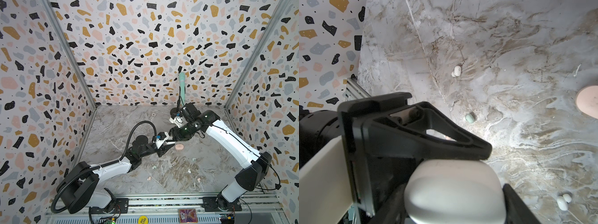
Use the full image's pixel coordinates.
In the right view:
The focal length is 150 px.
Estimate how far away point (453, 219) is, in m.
0.081
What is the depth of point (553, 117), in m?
0.259
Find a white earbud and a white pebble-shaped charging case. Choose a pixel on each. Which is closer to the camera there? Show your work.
White earbud: pixel (456, 71), depth ≈ 34.3 cm
White pebble-shaped charging case: pixel (455, 197), depth ≈ 8.1 cm
Compare the depths: 8.1 < 34.3
Closer to the camera: white pebble-shaped charging case
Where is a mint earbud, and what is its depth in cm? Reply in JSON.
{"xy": [469, 118], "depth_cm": 33.4}
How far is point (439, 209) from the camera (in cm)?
8.2
